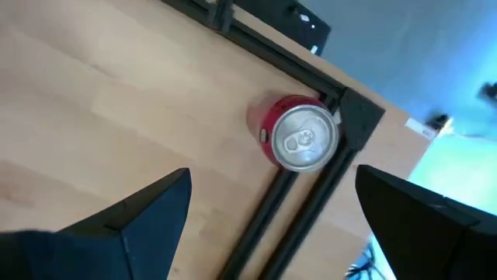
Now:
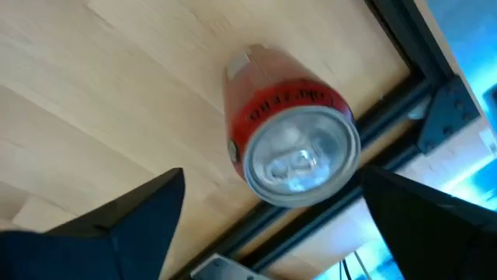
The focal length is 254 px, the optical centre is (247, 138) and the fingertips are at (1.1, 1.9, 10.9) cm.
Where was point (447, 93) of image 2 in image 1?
[348, 100]
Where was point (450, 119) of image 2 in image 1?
[363, 118]
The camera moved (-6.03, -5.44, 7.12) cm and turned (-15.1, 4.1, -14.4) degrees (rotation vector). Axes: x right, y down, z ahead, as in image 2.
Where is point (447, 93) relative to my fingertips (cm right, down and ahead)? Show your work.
In image 1: (348, 100)
Lens distortion: small
Corrected for the turn = (348, 100) rotated by (15.1, -4.1, 14.4) degrees = (348, 56)
Disparity in x = 348 - 447 = -99 px
Pixels from centre = 348 - 247 = 101 px
Depth = (focal length · move right - pixels from centre · move ahead) / disparity = (254 · (-6.03) - 101 · 7.12) / (-99) = (-1531.62 - 719.12) / (-99) = -2250.74 / (-99) = 22.7 cm
Right of the camera ≈ 18.1 cm
Down from the camera ≈ -4.1 cm
Offset = (right, down, depth) - fingertips = (18.1, -4.1, 22.7) - (1.1, 1.9, 10.9) = (17.0, -6.0, 11.8) cm
Between the fingers? no
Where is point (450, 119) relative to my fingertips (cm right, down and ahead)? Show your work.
In image 1: (363, 118)
Lens distortion: small
Corrected for the turn = (363, 118) rotated by (15.1, -4.1, 14.4) degrees = (356, 78)
Disparity in x = 356 - 450 = -94 px
Pixels from centre = 356 - 247 = 109 px
Depth = (focal length · move right - pixels from centre · move ahead) / disparity = (254 · (-6.03) - 109 · 7.12) / (-94) = (-1531.62 - 776.08) / (-94) = -2307.7 / (-94) = 24.5 cm
Right of the camera ≈ 19.8 cm
Down from the camera ≈ -1.9 cm
Offset = (right, down, depth) - fingertips = (19.8, -1.9, 24.5) - (1.1, 1.9, 10.9) = (18.7, -3.8, 13.6) cm
Between the fingers? no
